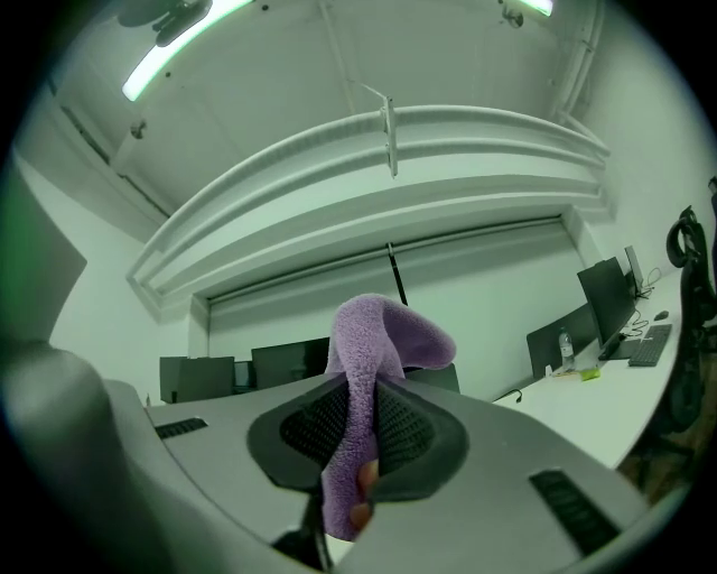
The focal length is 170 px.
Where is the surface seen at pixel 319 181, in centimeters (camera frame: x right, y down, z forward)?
(-23.8, -60.0, 84.8)

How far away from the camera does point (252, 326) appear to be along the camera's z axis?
1216 mm

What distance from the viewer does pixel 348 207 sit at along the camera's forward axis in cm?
106.4

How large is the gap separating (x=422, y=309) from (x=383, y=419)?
3.337 feet

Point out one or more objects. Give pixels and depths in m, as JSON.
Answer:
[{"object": "cloth", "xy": [365, 370], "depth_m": 0.095}]

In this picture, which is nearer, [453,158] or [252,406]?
[252,406]

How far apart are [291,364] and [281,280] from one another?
2.682ft

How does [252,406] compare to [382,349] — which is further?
[382,349]

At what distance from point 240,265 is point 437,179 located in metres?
1.561

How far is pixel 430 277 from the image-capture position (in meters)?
1.090

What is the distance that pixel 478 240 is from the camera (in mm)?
1106

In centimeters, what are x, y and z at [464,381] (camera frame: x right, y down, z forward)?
(60.5, 55.7, 84.3)

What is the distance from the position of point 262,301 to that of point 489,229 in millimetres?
1886

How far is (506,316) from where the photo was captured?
0.903 meters

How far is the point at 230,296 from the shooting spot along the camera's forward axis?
4.377 ft

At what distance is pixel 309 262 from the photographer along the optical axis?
47.71 inches

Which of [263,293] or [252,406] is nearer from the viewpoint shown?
[252,406]

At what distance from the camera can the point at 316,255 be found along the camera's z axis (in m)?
1.141
